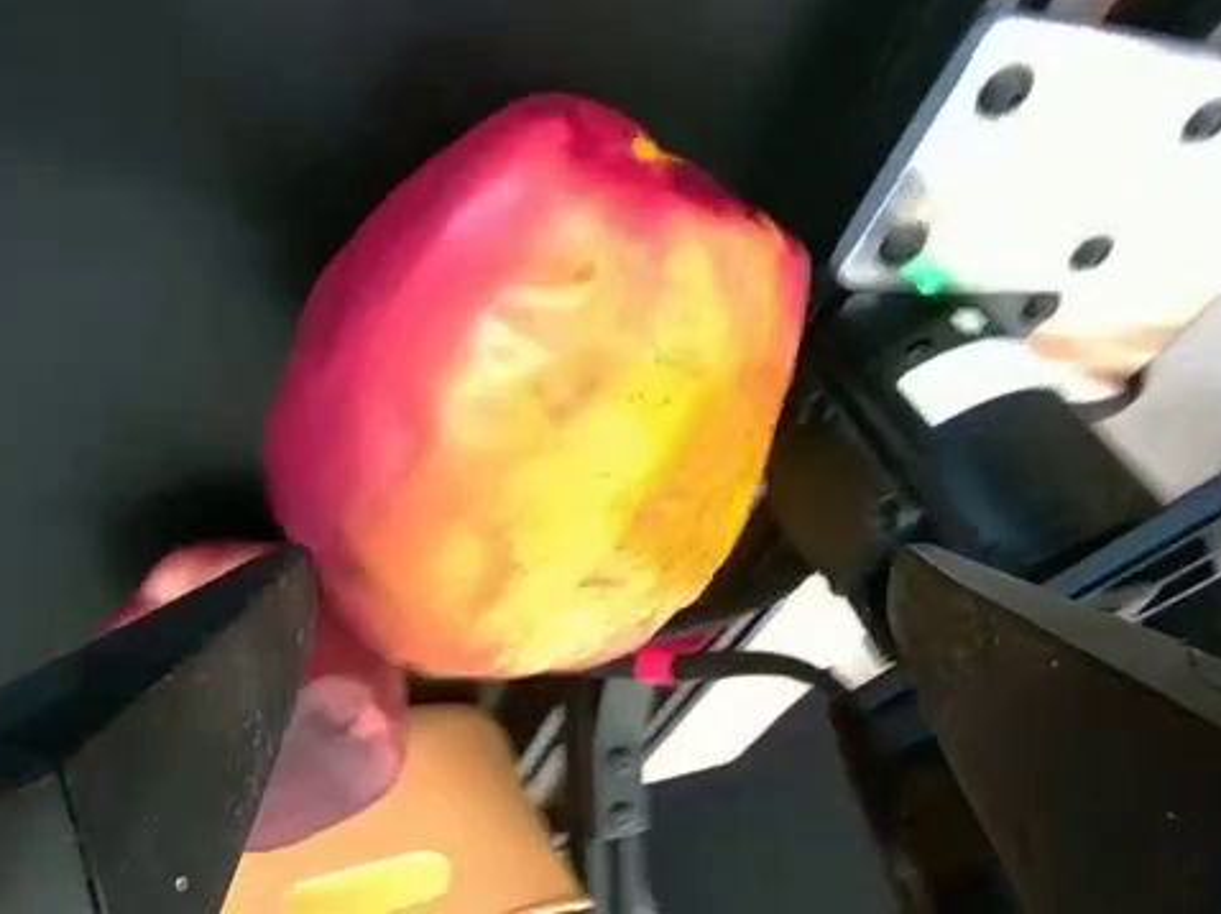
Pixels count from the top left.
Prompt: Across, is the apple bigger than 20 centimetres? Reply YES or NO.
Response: NO

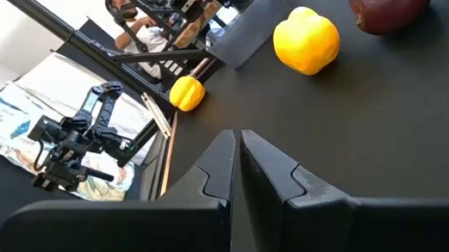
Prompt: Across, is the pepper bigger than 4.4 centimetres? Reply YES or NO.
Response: YES

